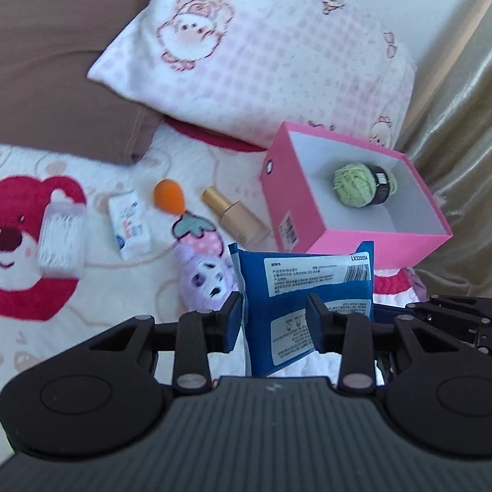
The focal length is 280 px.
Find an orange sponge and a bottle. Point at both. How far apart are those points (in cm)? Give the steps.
Orange sponge: at (168, 193), depth ≈ 34.9 cm
Bottle: at (239, 223), depth ≈ 37.7 cm
Offset across the image ≈ 9.9 cm
Depth offset = 37.7 - 34.9 = 2.8 cm
Total distance = sqrt(offset across the image^2 + depth offset^2) = sqrt(9.9^2 + 2.8^2) = 10.3 cm
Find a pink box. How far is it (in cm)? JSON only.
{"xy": [420, 219], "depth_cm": 48.0}
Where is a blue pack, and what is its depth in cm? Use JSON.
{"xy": [275, 282], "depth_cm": 15.0}
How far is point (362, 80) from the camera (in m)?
0.51
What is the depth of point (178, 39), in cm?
31.3
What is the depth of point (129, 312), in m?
0.27
